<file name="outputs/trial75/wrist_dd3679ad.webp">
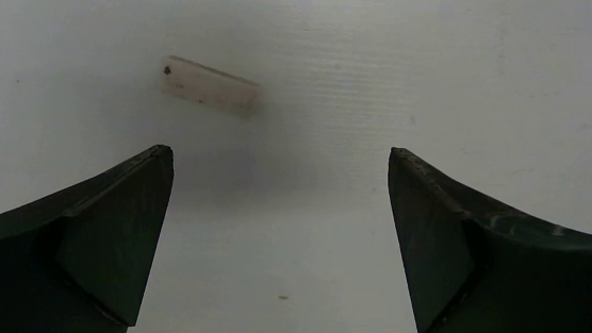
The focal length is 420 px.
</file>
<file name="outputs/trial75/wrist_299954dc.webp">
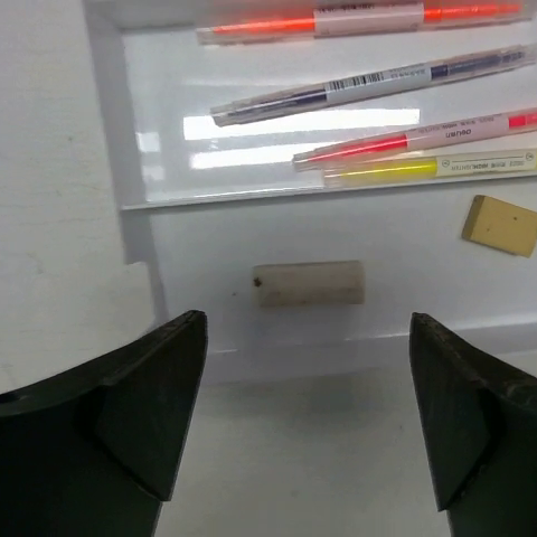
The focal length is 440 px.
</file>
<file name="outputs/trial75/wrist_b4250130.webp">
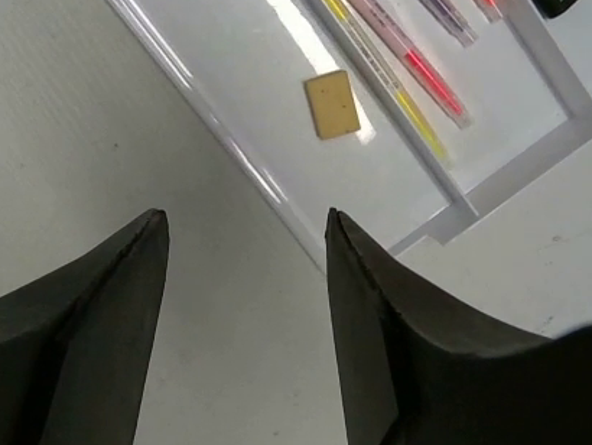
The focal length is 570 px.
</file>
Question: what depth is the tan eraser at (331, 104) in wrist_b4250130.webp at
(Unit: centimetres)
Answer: It's about 29.8 cm away.

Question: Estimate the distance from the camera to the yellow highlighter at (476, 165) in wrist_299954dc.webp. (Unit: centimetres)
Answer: The depth is 20.7 cm.

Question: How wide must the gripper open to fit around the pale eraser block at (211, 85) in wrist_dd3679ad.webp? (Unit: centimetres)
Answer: Maybe 2.0 cm.

